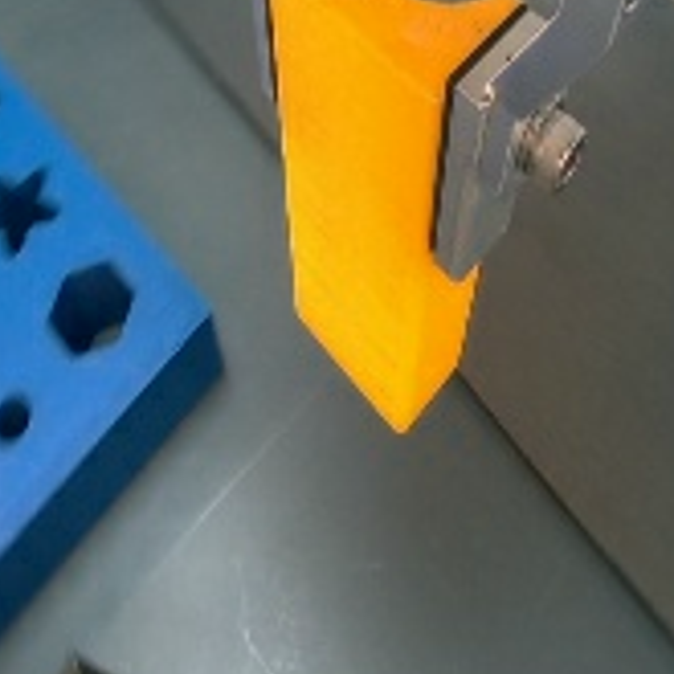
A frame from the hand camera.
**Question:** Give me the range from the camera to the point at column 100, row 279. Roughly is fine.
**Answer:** 347 mm

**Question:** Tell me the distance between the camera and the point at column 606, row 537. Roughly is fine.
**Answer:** 326 mm

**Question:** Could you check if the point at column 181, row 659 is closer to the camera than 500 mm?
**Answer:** Yes

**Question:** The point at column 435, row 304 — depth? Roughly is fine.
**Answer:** 152 mm

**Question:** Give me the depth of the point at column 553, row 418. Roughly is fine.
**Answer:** 335 mm

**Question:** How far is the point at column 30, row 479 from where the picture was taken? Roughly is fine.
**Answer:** 296 mm

